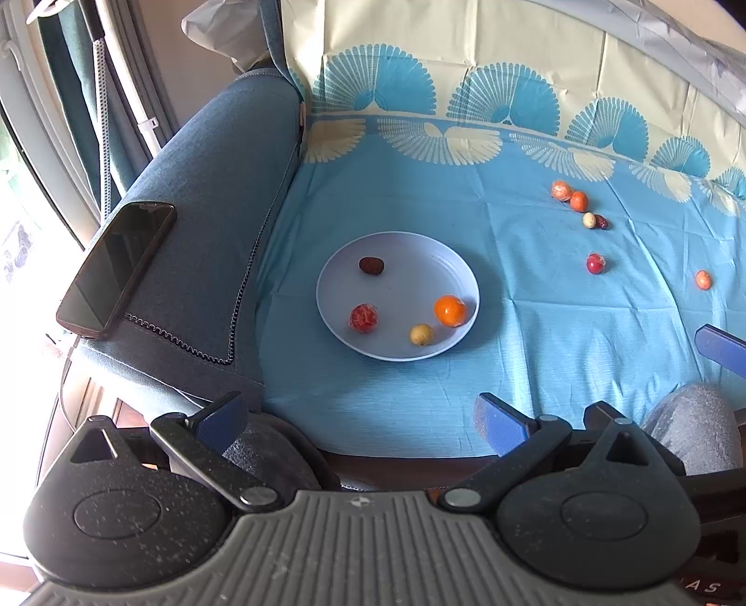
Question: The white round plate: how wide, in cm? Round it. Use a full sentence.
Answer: From the image, the width of the white round plate is estimated at 20 cm.

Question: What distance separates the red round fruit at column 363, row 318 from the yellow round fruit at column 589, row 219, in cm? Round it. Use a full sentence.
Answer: In the real scene, the red round fruit at column 363, row 318 and the yellow round fruit at column 589, row 219 are separated by 44 cm, point to point.

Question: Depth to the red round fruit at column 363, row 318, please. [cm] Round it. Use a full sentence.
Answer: As far as I can tell, the red round fruit at column 363, row 318 is 39 cm from the camera.

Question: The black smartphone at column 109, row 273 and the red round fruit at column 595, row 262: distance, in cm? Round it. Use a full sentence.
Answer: The distance from the black smartphone at column 109, row 273 to the red round fruit at column 595, row 262 is 62 cm.

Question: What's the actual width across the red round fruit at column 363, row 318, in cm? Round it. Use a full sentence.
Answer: A gripper closing on the red round fruit at column 363, row 318 needs an opening of about 3 cm.

